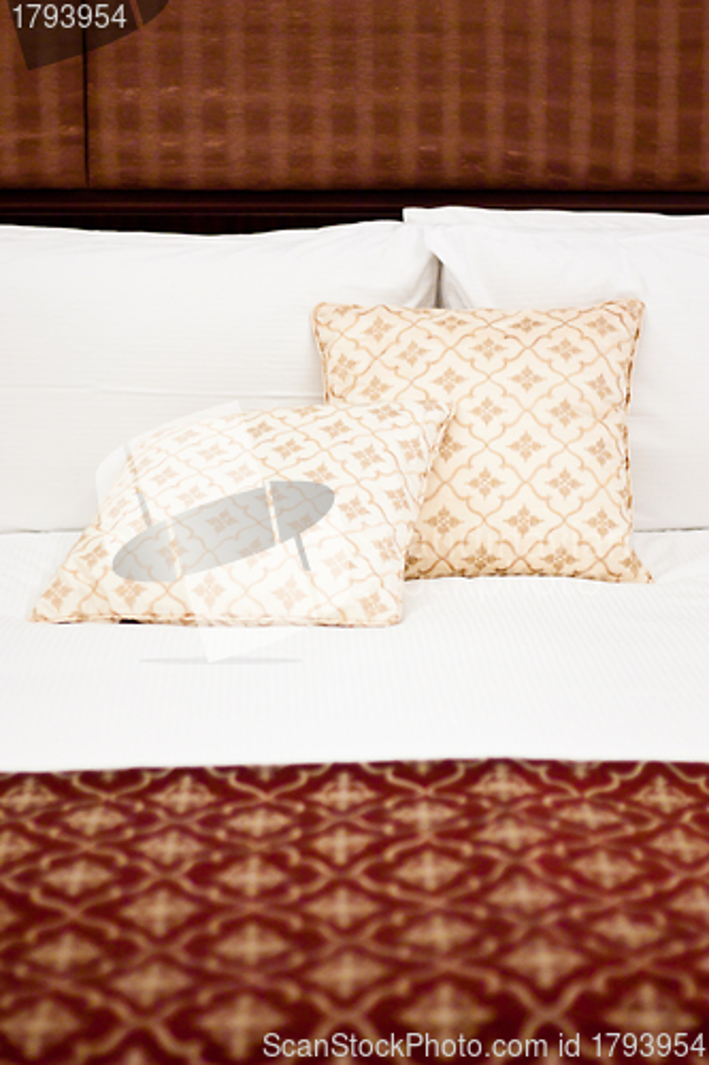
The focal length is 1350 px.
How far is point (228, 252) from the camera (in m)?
2.060
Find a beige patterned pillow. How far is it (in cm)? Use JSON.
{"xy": [256, 522], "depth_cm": 168.7}
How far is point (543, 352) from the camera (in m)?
1.882
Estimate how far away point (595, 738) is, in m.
1.402
